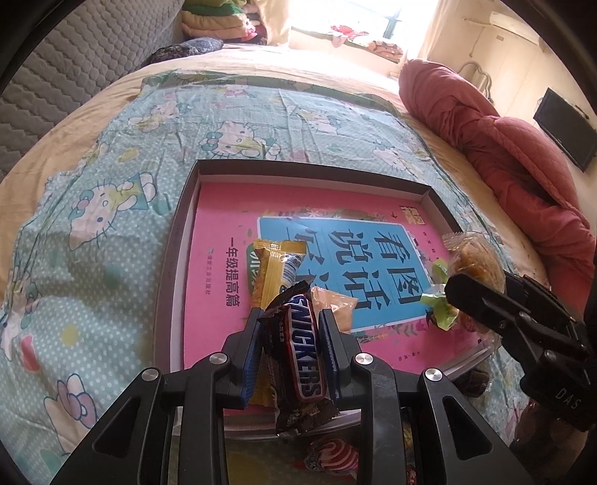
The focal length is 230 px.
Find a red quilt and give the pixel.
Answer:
(503,156)

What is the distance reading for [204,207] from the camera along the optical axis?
19.9 centimetres

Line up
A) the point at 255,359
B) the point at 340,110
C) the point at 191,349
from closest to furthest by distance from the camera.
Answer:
the point at 255,359
the point at 191,349
the point at 340,110

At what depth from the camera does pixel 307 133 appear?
0.331 m

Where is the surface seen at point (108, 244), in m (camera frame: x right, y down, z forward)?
(-0.158, -0.010, 0.150)

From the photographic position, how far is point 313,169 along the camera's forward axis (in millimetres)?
237

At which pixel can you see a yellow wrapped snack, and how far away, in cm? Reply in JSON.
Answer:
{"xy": [274, 272], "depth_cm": 14.7}

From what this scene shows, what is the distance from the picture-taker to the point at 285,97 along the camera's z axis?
0.409 metres

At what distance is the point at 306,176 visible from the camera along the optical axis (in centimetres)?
24.0

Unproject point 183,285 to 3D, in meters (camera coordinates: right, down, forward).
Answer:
(-0.079, 0.022, 0.151)

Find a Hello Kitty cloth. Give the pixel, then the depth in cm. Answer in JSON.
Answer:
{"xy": [111, 209], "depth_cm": 17.2}

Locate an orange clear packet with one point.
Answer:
(335, 304)

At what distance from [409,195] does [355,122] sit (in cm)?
24.2

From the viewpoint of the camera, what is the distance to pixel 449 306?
16.4 cm

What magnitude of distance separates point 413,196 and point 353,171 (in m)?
0.104

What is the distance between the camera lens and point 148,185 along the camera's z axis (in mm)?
204

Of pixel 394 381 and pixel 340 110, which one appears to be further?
pixel 340 110

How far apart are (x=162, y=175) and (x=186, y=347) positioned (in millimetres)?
191

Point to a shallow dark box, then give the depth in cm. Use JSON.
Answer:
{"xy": [179, 238], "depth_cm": 15.7}

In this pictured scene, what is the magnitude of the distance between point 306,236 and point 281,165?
8.2cm

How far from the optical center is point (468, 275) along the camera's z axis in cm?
9.4

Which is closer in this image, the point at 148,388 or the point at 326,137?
the point at 148,388
